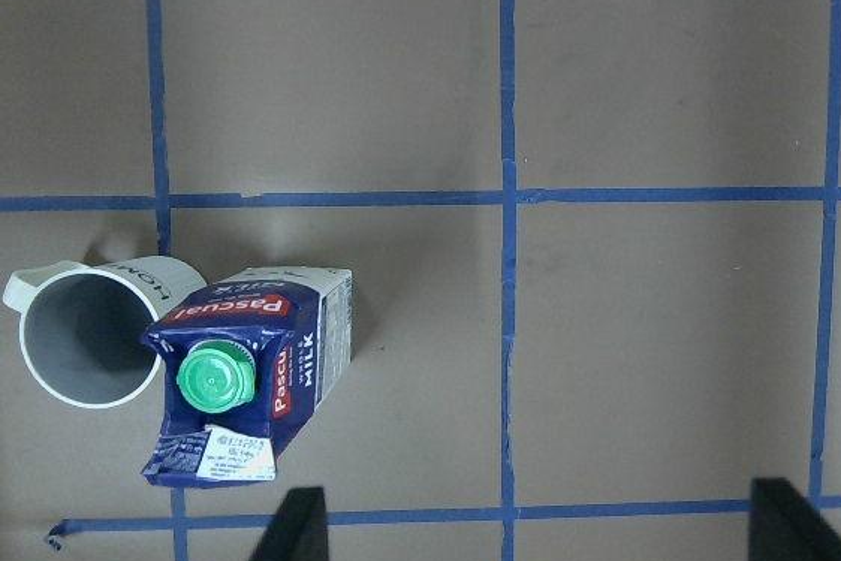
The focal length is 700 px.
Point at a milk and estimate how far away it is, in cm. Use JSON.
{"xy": [241, 373], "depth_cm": 31.1}
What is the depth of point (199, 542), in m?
0.521
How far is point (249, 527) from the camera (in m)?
0.521
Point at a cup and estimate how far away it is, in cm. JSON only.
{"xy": [83, 338], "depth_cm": 45.6}
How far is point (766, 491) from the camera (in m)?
0.138
